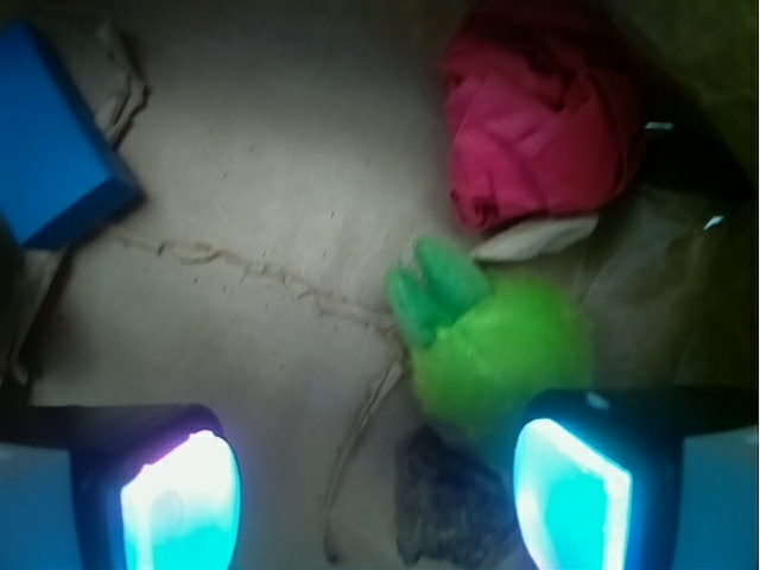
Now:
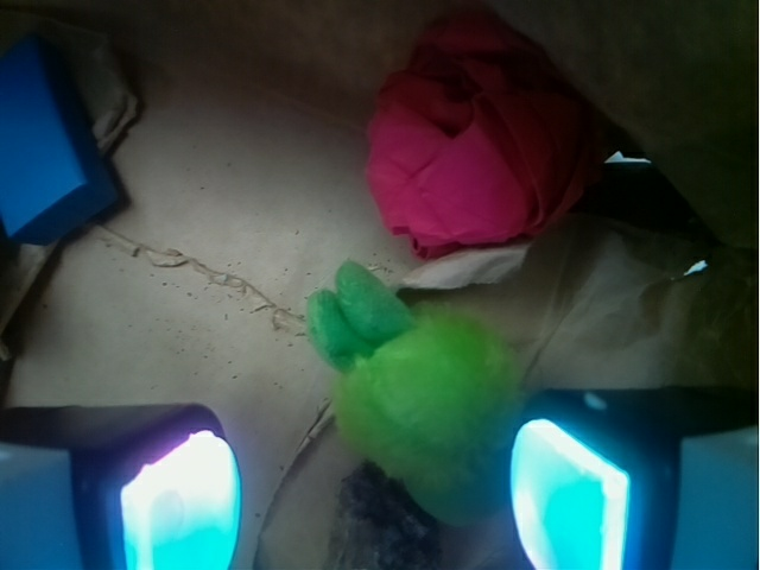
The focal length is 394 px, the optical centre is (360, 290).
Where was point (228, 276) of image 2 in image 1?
[265, 265]
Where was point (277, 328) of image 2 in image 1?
[321, 313]
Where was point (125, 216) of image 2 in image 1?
[142, 212]
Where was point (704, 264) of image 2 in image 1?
[721, 217]
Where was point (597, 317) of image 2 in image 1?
[627, 272]
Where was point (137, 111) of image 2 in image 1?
[143, 96]
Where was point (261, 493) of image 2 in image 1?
[321, 478]
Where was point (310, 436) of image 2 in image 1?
[369, 415]
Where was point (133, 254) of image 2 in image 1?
[157, 252]
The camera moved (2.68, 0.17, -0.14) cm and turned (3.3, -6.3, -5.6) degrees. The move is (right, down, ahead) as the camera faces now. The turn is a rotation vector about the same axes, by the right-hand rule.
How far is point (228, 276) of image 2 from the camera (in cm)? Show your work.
Match in image 1: (265, 265)
Lens distortion: small
With the camera's turn undone = (265, 265) rotated by (-3.3, 6.3, 5.6) degrees = (312, 281)
Parallax in x = 312 - 228 = 84 px
Pixels from centre = 312 - 360 = -48 px
Depth = (focal length * move right - pixels from centre * move ahead) / parallax = (394 * 2.68 - (-48) * (-0.14)) / 84 = (1055.92 - 6.72) / 84 = 1049.2 / 84 = 12.5 cm
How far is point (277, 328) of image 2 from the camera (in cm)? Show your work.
Match in image 1: (321, 313)
Lens distortion: small
With the camera's turn undone = (321, 313) rotated by (-3.3, 6.3, 5.6) degrees = (361, 334)
Parallax in x = 361 - 277 = 84 px
Pixels from centre = 361 - 360 = 1 px
Depth = (focal length * move right - pixels from centre * move ahead) / parallax = (394 * 2.68 - 1 * (-0.14)) / 84 = (1055.92 - (-0.14)) / 84 = 1056.06 / 84 = 12.6 cm
